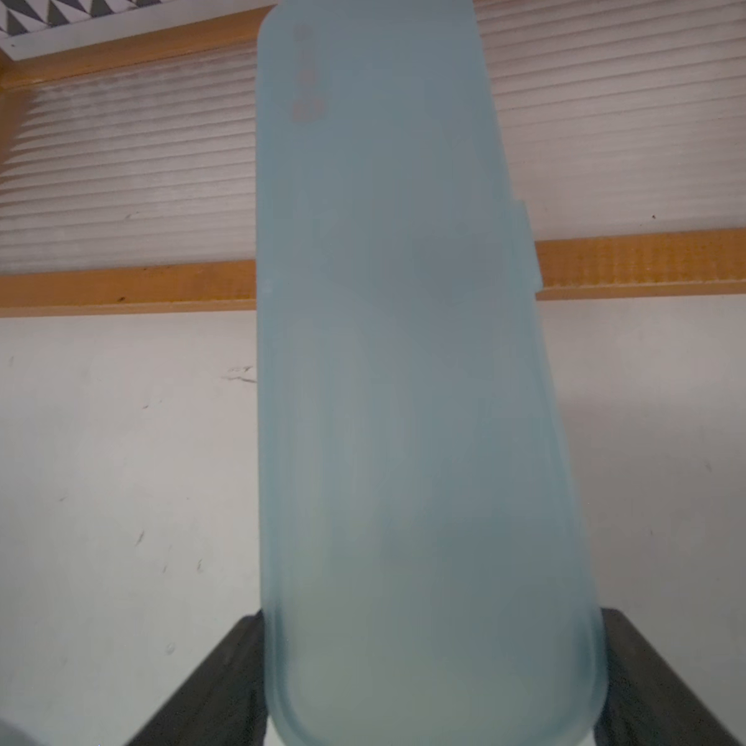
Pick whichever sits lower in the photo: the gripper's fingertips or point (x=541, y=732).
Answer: point (x=541, y=732)
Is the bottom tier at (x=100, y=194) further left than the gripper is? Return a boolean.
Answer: true
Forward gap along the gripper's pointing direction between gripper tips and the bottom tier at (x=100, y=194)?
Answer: 7.7 inches
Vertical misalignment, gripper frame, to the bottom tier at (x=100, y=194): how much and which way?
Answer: 2.9 inches up
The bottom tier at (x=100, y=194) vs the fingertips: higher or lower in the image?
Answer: higher
